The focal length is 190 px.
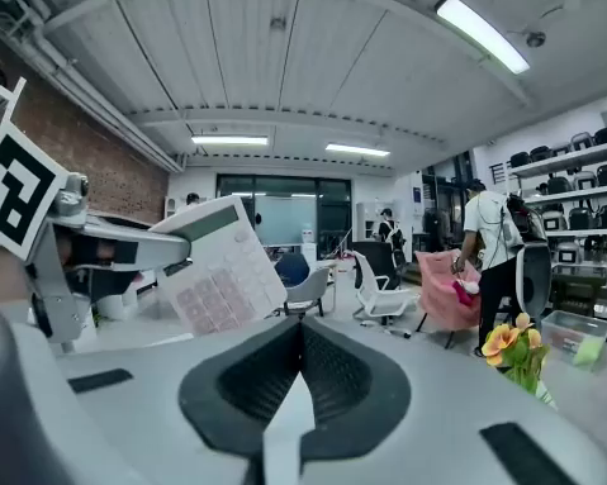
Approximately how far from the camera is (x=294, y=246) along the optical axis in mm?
4510

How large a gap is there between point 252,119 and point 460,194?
5788 mm

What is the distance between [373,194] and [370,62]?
3.21 metres

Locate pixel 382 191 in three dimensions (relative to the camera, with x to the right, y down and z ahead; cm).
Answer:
(195.8, -123.7, 444.2)

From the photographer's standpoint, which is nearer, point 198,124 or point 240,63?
point 240,63

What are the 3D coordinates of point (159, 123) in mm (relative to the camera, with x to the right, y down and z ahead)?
(-2149, -1712, 2098)

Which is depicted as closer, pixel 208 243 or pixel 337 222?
pixel 208 243

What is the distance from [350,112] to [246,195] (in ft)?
9.39

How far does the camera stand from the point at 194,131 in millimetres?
2757

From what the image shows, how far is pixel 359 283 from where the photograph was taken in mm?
2209

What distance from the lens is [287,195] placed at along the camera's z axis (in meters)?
4.40

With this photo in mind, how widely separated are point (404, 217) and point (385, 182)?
3.222 ft

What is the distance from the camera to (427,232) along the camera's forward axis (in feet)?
15.04

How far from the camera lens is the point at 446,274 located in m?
1.76

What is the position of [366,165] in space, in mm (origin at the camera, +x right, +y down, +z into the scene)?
(1608, -1932, 4450)

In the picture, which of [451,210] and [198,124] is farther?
[451,210]

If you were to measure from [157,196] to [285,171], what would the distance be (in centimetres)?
290.2

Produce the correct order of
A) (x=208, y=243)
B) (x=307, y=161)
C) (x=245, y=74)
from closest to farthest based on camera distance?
(x=208, y=243), (x=245, y=74), (x=307, y=161)

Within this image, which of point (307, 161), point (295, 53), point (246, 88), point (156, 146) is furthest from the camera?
point (307, 161)

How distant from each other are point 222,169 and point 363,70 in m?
3.52

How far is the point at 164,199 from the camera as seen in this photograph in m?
3.66

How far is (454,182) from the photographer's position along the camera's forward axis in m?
4.47

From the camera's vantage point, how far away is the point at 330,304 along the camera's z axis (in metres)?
2.66
